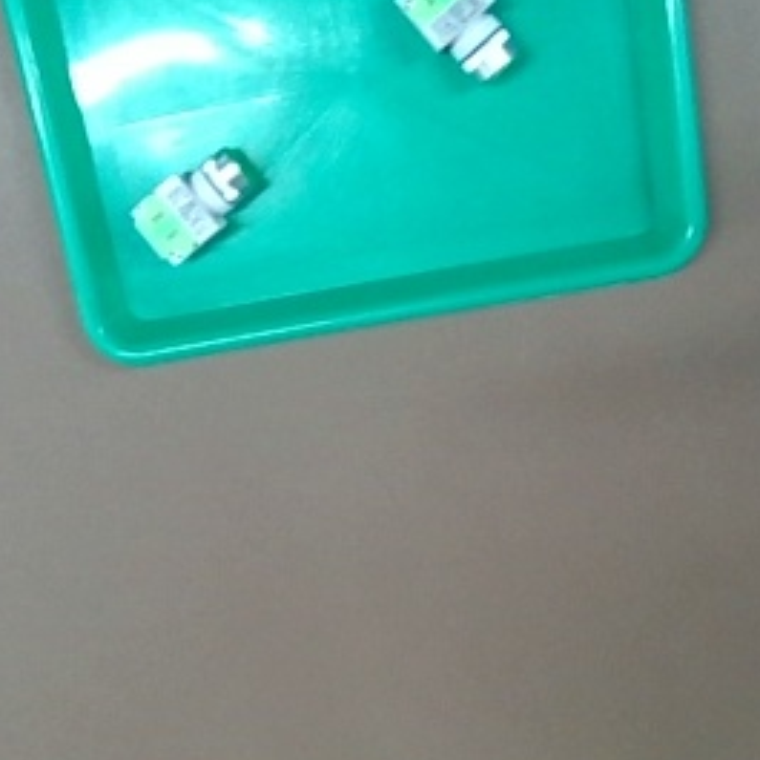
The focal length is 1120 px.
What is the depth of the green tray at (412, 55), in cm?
57.1
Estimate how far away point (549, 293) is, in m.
0.598
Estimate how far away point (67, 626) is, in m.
0.680
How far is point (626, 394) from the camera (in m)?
0.632
